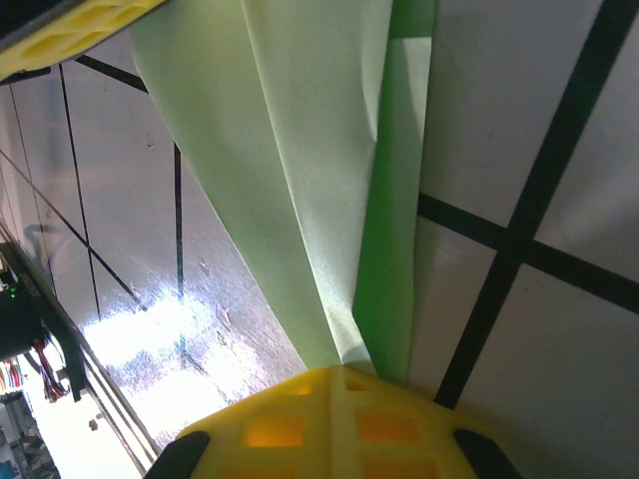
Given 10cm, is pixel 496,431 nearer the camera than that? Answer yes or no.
Yes
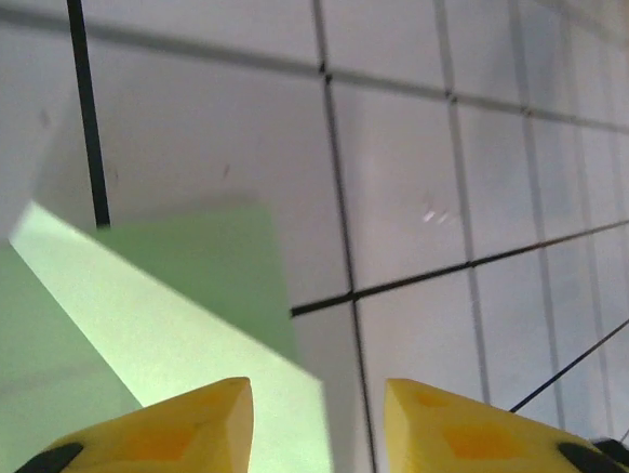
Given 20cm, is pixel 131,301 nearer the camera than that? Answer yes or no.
Yes
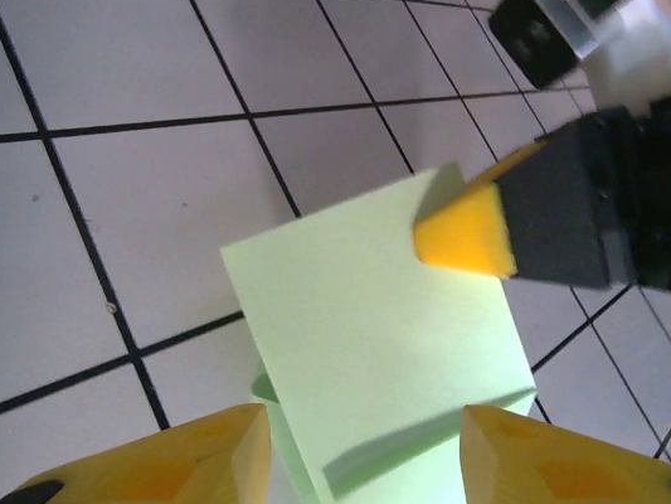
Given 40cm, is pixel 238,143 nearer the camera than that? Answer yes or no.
Yes
